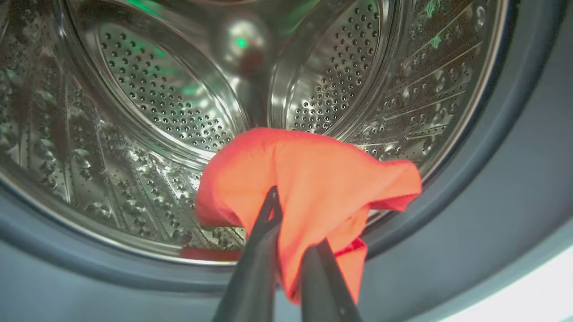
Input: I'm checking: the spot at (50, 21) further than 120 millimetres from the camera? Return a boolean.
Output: true
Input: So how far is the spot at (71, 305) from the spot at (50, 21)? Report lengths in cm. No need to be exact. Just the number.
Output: 29
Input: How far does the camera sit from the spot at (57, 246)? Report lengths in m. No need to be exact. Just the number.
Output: 0.16
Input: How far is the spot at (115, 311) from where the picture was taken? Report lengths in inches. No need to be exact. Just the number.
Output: 6
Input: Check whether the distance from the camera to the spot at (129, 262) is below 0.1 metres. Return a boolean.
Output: false
